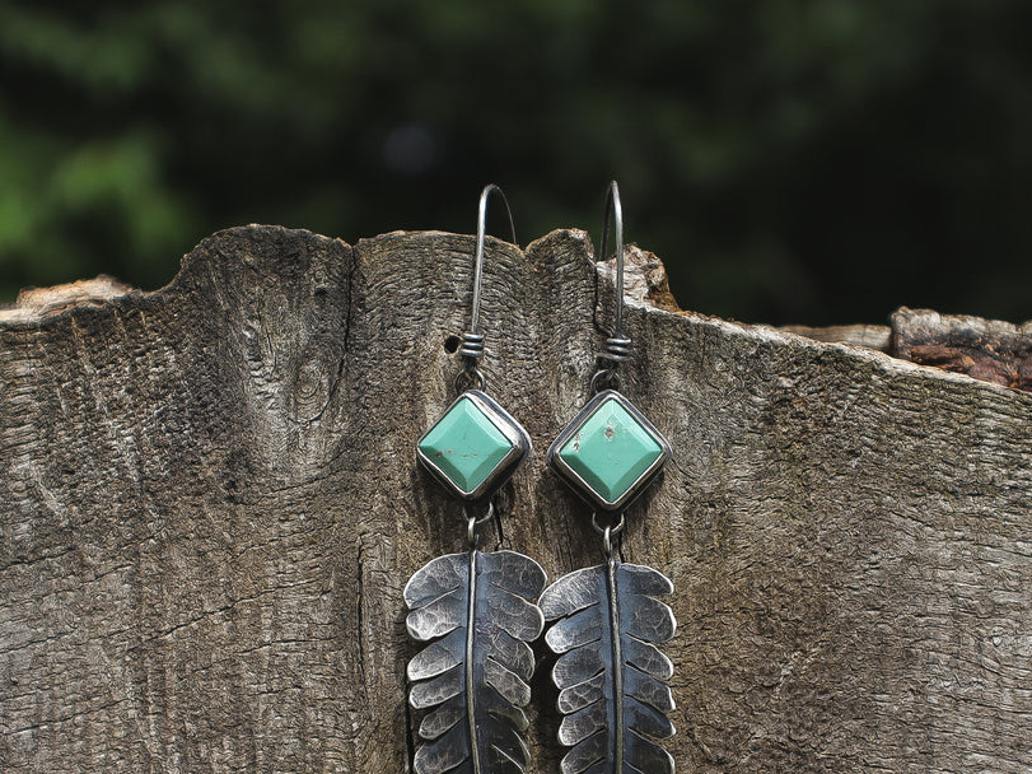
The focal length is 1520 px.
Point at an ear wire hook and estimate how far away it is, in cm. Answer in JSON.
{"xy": [620, 293], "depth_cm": 14.3}
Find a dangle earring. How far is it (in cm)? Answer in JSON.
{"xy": [612, 662], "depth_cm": 14.1}
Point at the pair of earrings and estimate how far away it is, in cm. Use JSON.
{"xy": [582, 640], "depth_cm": 14.1}
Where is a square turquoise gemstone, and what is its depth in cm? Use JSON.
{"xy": [608, 451], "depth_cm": 13.9}
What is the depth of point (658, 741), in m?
0.141
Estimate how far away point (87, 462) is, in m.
0.139
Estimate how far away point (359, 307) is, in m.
0.143
